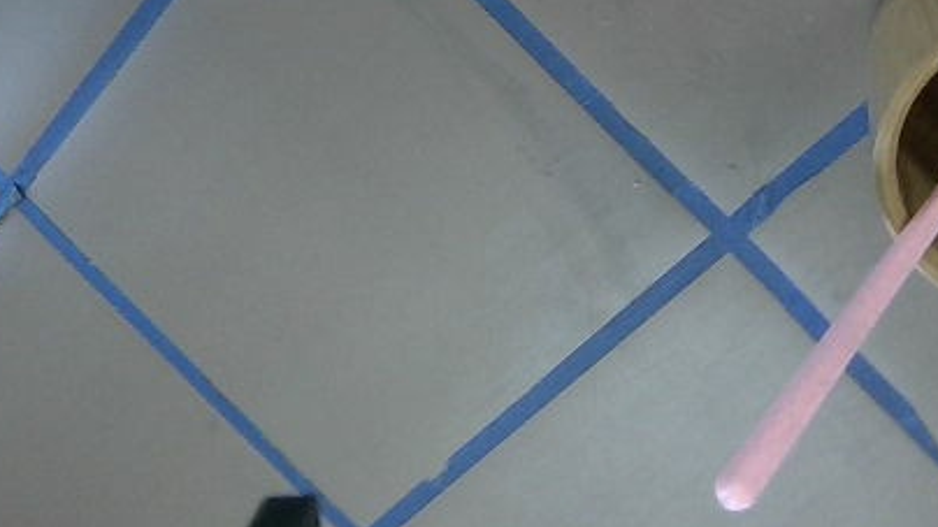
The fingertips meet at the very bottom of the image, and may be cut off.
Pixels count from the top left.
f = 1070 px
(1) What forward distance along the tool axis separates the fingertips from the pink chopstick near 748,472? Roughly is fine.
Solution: Around 58 mm forward.
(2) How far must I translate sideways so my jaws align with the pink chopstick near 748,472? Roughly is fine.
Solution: Estimate: 25 mm to the right.
